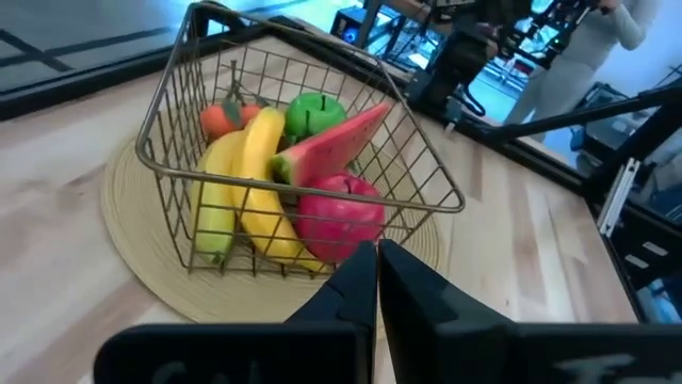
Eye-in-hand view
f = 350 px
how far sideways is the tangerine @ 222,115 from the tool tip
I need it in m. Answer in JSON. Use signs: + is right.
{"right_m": -0.142}
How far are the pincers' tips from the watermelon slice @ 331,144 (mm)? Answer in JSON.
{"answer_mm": 220}
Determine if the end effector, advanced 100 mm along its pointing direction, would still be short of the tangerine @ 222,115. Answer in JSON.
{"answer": true}
